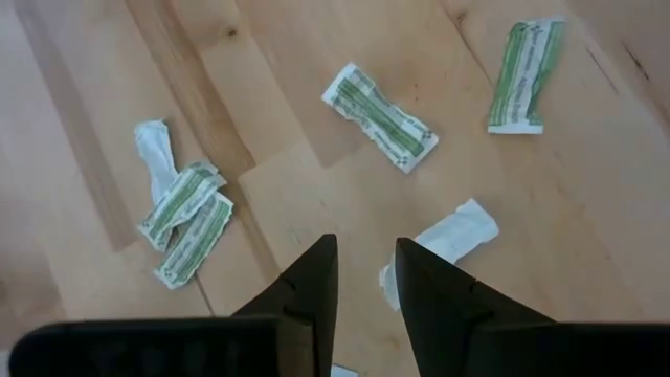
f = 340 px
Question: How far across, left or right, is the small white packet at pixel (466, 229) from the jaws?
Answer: right 0.047 m

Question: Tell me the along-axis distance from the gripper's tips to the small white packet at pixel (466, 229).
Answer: 0.040 m

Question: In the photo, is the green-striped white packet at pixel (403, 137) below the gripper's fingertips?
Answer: no

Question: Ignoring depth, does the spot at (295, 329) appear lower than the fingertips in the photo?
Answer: yes

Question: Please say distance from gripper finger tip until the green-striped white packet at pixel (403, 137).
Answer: 0.071 m

